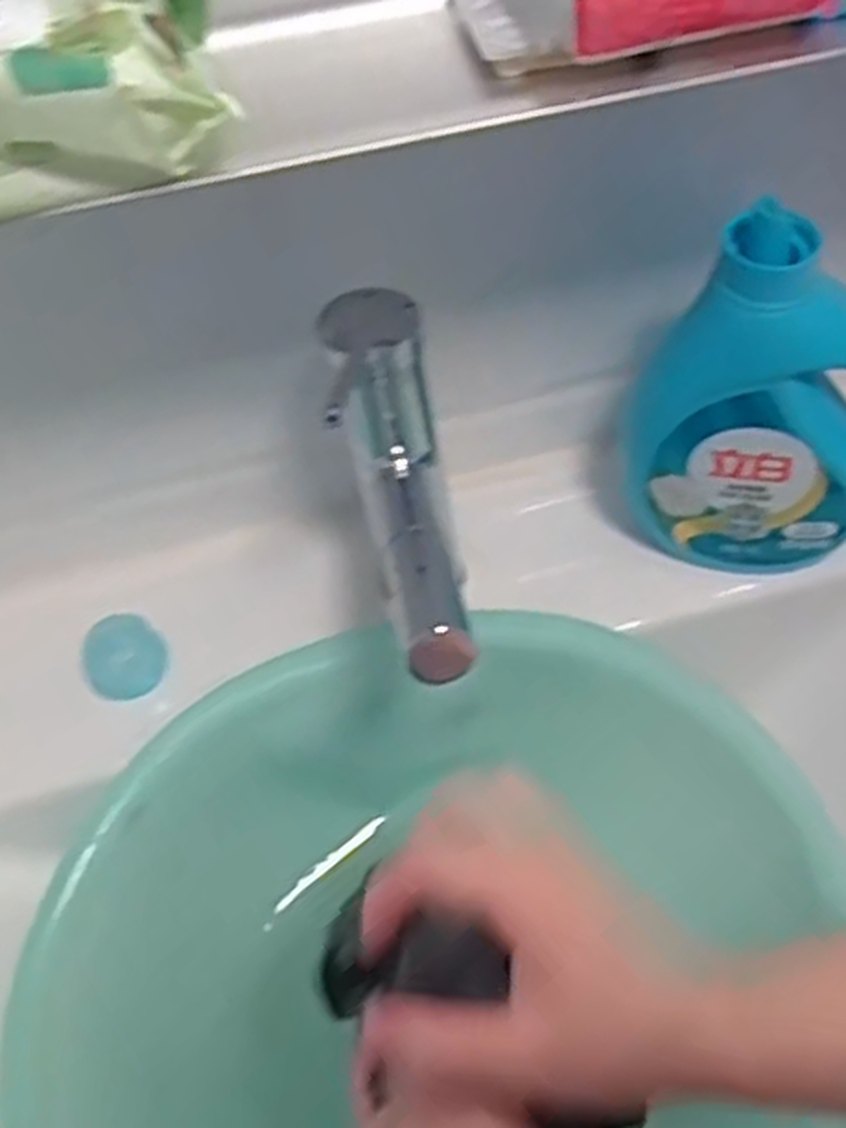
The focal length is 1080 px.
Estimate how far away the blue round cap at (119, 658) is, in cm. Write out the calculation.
Opposite edges: (79, 658), (169, 658)
True size ≈ 4.9 cm
Size in the image = 169 - 79 = 90 px
Distance = focal length * true size / size in the image = 1080 * 4.9 / 90 = 58.8 cm
